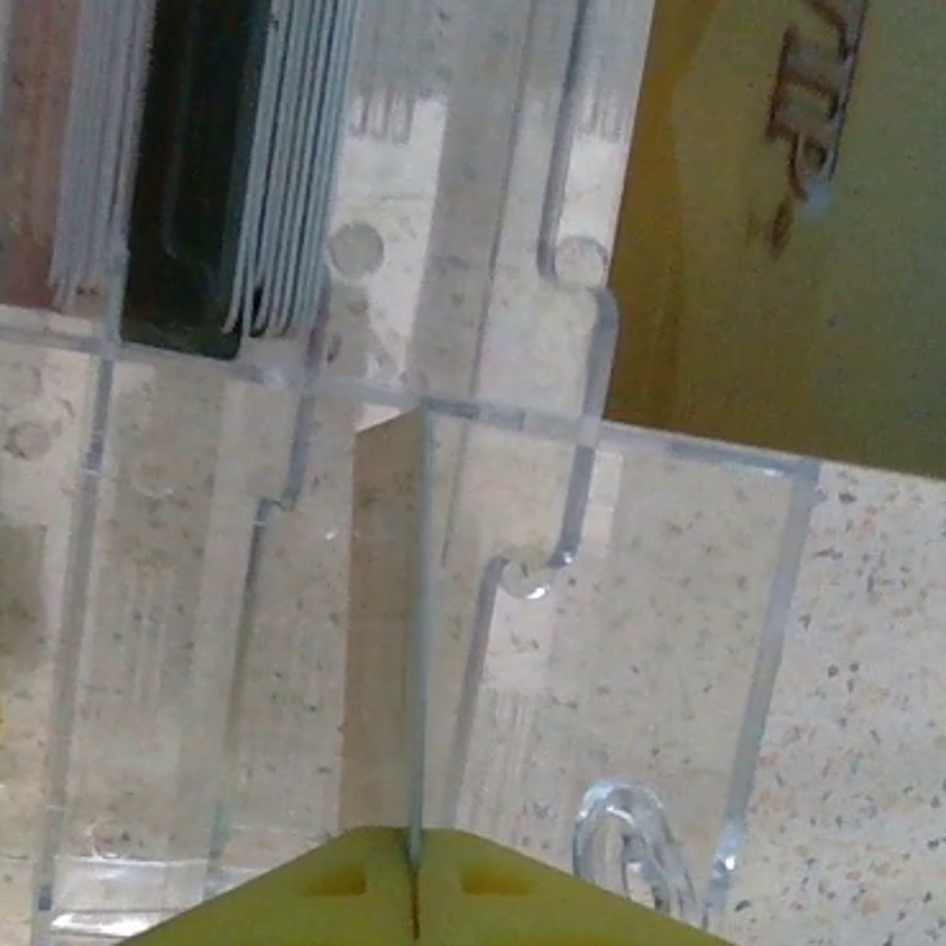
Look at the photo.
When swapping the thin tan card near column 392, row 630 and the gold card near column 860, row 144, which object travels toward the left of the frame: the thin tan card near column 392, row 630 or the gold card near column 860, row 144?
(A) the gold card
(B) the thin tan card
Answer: A
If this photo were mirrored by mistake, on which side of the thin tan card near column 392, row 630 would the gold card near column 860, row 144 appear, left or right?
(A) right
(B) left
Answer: B
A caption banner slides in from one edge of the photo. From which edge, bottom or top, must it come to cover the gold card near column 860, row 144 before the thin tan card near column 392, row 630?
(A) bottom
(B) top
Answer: B
